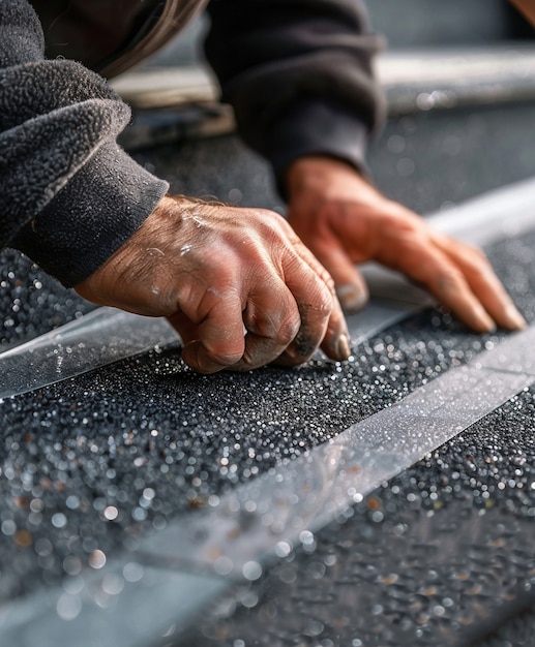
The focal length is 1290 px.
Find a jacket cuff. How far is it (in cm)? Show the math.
Pixel: (91, 215)
Opposite edges: (39, 265), (143, 170)
Size in the image = sqrt((143 - 39)^2 + (265 - 170)^2) = 141 px
True size ≈ 8.5 cm
Depth = focal length * true size / size in the image = 1290 * 8.5 / 141 = 77.8 cm
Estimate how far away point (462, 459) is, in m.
0.757
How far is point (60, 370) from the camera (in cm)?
85.2
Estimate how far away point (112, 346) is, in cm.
91.3
